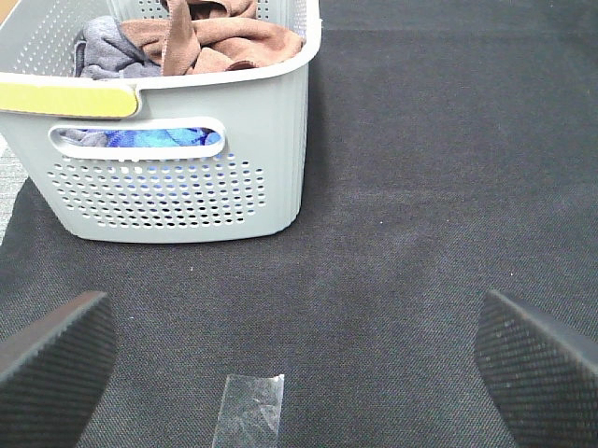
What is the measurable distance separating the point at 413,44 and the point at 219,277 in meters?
0.457

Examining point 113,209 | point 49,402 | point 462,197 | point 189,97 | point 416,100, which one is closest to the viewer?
point 49,402

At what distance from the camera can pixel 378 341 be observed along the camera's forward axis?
0.375m

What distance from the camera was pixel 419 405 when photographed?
34.3 cm

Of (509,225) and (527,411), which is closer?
(527,411)

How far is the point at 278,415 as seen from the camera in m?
0.339

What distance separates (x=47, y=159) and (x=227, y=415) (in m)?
0.232

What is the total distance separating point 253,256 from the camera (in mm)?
430

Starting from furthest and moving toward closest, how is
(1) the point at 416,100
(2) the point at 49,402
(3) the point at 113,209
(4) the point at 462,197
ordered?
(1) the point at 416,100
(4) the point at 462,197
(3) the point at 113,209
(2) the point at 49,402

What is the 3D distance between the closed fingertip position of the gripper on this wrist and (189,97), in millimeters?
217

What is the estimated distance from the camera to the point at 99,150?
0.336 m

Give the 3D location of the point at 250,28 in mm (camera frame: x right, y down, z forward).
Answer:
(-52, -195, 517)

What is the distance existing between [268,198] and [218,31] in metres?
0.224

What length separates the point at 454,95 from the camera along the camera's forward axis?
589 mm

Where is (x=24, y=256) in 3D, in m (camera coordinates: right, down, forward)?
(-0.251, 0.049, 0.430)

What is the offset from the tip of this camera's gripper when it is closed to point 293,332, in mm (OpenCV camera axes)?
(-3, 75, 260)

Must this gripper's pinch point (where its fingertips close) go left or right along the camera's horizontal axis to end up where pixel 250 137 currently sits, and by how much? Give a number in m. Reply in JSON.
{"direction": "left", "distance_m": 0.034}

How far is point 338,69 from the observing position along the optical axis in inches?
24.77

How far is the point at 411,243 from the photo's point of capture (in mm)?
439

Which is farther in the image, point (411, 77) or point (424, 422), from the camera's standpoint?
point (411, 77)

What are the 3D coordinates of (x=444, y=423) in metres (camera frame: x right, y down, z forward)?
(0.106, 0.158, 0.334)

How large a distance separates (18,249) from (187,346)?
0.196m

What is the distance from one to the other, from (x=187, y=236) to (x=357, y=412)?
0.208m

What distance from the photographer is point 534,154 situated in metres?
0.518

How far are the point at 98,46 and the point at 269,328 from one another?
0.348 m

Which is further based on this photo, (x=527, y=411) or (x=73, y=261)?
(x=73, y=261)

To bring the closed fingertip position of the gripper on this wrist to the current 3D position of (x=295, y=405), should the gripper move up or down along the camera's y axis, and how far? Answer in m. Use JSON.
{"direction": "down", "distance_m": 0.118}
